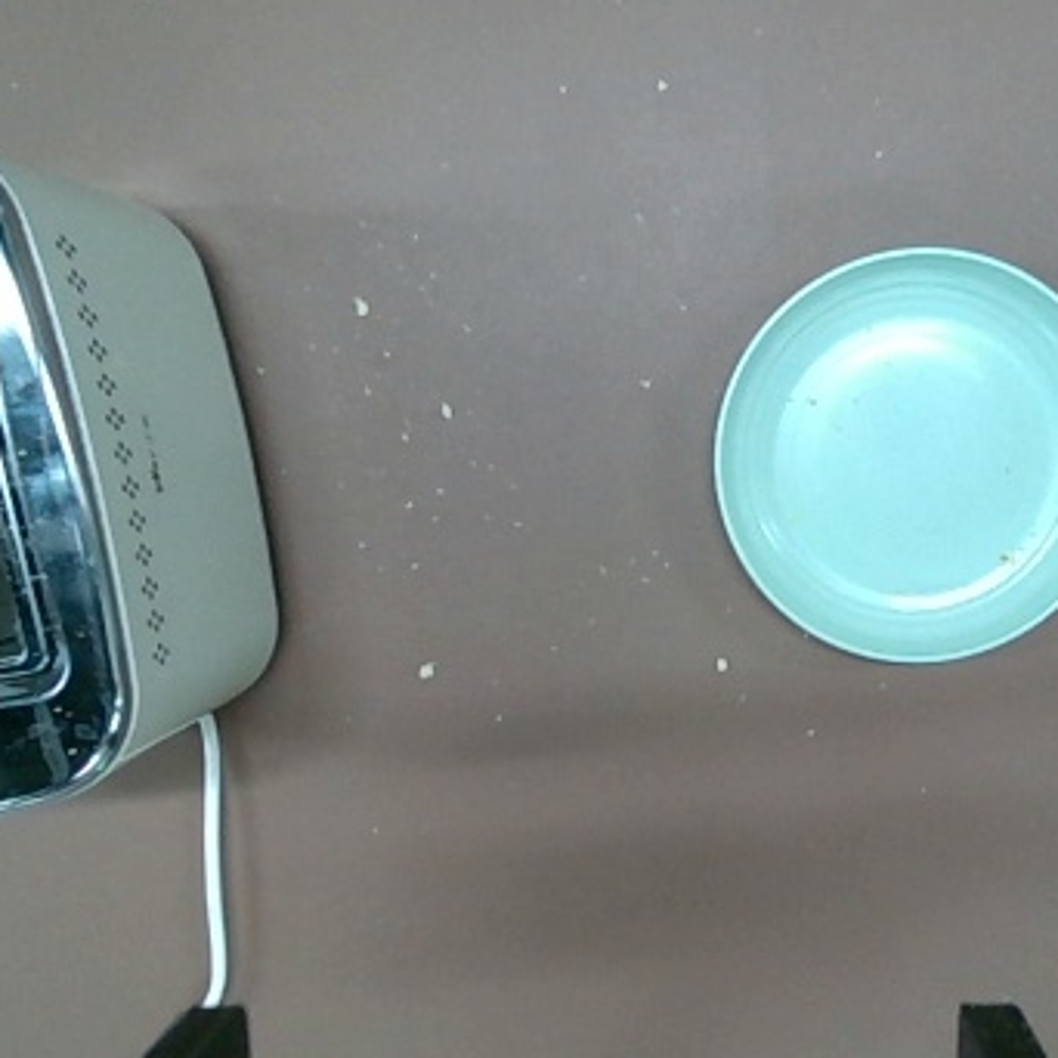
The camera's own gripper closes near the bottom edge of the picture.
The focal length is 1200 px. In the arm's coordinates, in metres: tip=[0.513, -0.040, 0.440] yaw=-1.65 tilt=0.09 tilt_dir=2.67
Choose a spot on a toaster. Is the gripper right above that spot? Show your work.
Toaster: pixel (10, 332)
Spot straight below the gripper: (694, 551)
Offset right in the picture: about -0.231 m
Offset up in the picture: about 0.106 m
Picture right, in the arm's axes = (cos(yaw), sin(yaw)) = (cos(-1.65), sin(-1.65)) = (-0.079, -0.997)
Picture up, in the arm's axes = (-sin(yaw), cos(yaw)) = (0.997, -0.079)
Move = offset right * picture right + offset up * picture up = -0.231 * (-0.079, -0.997) + 0.106 * (0.997, -0.079) = (0.124, 0.222) m
Goal = tip + move = (0.513, -0.040) + (0.124, 0.222) = (0.637, 0.182) m
Distance to move = sqrt(0.124^2 + 0.222^2) = 0.254 m
Lined up (within 0.02 m)? 0.254 >= 0.02, so no
